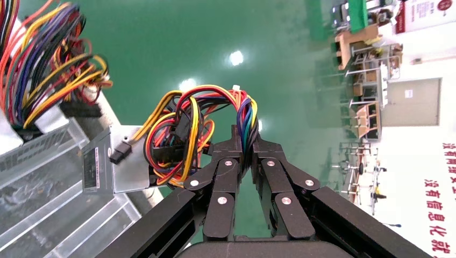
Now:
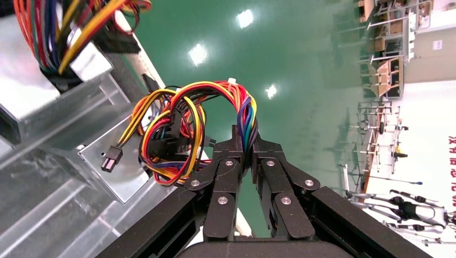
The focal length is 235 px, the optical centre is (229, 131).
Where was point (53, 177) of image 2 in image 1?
[16, 211]
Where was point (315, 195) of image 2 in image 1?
on the gripper
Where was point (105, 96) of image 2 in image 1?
[75, 143]
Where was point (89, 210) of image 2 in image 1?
[45, 243]
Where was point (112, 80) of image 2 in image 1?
[80, 131]
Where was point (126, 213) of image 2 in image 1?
[80, 246]
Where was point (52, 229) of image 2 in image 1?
out of view
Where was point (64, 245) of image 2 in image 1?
out of view
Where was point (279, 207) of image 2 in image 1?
on the gripper
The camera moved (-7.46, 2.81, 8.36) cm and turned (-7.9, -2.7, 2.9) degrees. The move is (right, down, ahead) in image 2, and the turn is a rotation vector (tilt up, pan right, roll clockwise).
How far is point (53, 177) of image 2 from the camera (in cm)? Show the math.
Same point in image 1: (16, 211)
Lens distortion: small
With the camera's turn undone = (16, 211) rotated by (7.9, 2.7, -2.9) degrees = (46, 183)
Shift in x = 46 − 53 = -7 px, too small to triangulate
Depth by eye ≈ 31.4 cm
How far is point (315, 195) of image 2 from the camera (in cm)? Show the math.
Same point in image 1: it moves with the camera, so can't triangulate
Depth by eye ≈ 9.4 cm
